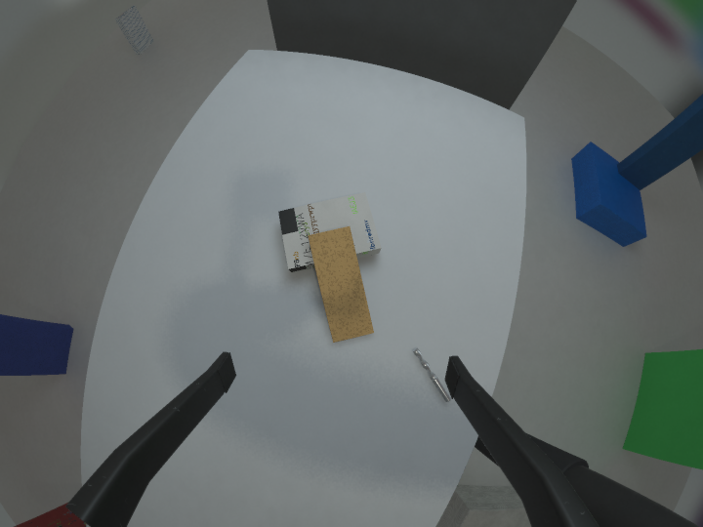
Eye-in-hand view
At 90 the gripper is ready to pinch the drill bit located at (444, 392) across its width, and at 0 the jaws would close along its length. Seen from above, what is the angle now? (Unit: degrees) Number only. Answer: 57
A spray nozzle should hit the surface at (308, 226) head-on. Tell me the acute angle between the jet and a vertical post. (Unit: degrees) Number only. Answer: 0
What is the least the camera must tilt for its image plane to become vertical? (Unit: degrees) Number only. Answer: 76
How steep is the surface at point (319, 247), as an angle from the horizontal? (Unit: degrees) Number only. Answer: 14
